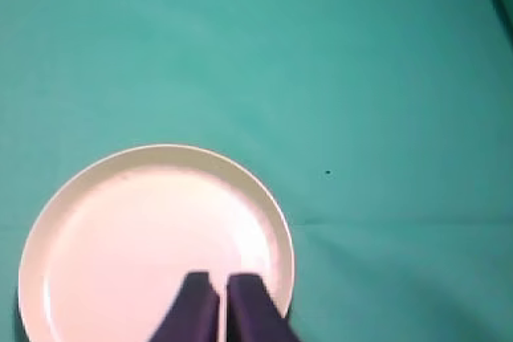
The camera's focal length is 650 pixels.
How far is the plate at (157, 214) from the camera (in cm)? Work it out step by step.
Physical size ≈ 18.5 cm
Edges: (18, 281), (293, 257)
Size in the image = √((293 - 18)² + (281 - 257)²) = 276 px
Distance = focal length × physical size / size in the image = 650 × 18.5 / 276 = 43.6 cm
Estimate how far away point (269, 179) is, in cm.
48.9
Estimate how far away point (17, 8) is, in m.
0.594
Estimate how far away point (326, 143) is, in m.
0.501
